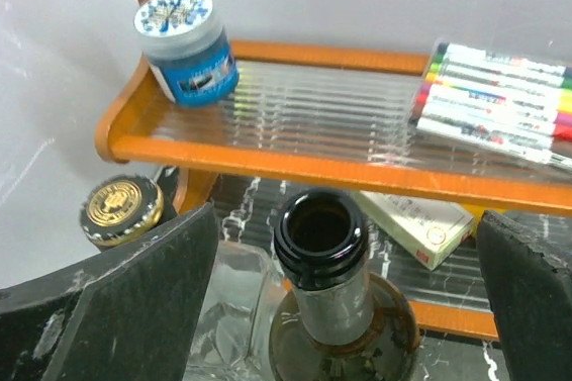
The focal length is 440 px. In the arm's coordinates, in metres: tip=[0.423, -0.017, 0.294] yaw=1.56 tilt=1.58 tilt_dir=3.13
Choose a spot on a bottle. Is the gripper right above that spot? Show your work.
Bottle: pixel (345, 339)
Where the gripper would land: (343, 217)
Gap right in the picture: about -0.002 m
Gap up in the picture: about -0.025 m
Picture right, in the arm's axes = (cos(yaw), sin(yaw)) = (cos(1.56), sin(1.56)) = (0.011, 1.000)
Picture up, in the arm's axes = (-sin(yaw), cos(yaw)) = (-1.000, 0.011)
Move = gap right * picture right + gap up * picture up = -0.002 * (0.011, 1.000) + (-0.025) * (-1.000, 0.011) = (0.025, -0.002) m
Goal = tip + move = (0.423, -0.017) + (0.025, -0.002) = (0.448, -0.019) m
Distance to move = sqrt(0.025^2 + (-0.002)^2) = 0.025 m
Lined up (within 0.02 m)? 0.025 >= 0.02, so no
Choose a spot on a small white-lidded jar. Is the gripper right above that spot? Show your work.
Small white-lidded jar: pixel (184, 42)
Where the gripper would land: (343, 217)
Gap right in the picture: about -0.119 m
Gap up in the picture: about 0.187 m
Picture right, in the arm's axes = (cos(yaw), sin(yaw)) = (cos(1.56), sin(1.56)) = (0.011, 1.000)
Picture up, in the arm's axes = (-sin(yaw), cos(yaw)) = (-1.000, 0.011)
Move = gap right * picture right + gap up * picture up = -0.119 * (0.011, 1.000) + 0.187 * (-1.000, 0.011) = (-0.188, -0.117) m
Goal = tip + move = (0.423, -0.017) + (-0.188, -0.117) = (0.235, -0.134) m
Distance to move = sqrt((-0.188)^2 + (-0.117)^2) = 0.221 m
Lined up (within 0.02 m)? 0.221 >= 0.02, so no
